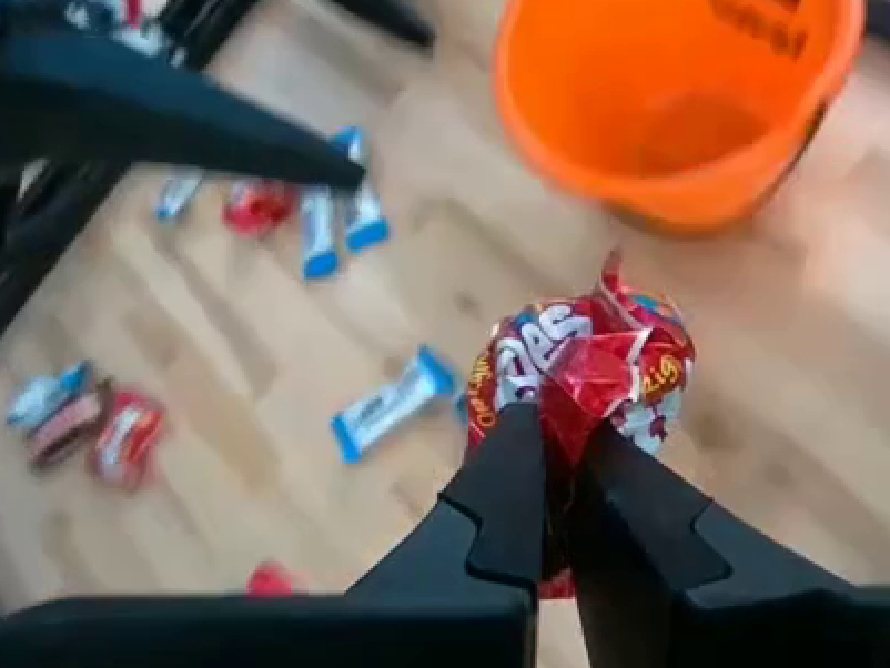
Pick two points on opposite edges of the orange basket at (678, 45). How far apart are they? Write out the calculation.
Real size ≈ 15.6 cm
Edge pixels: (496, 81), (842, 81)
Apparent size = 842 − 496 = 346 px
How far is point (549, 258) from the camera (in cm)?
47.1
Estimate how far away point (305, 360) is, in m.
0.528
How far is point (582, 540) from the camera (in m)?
0.089
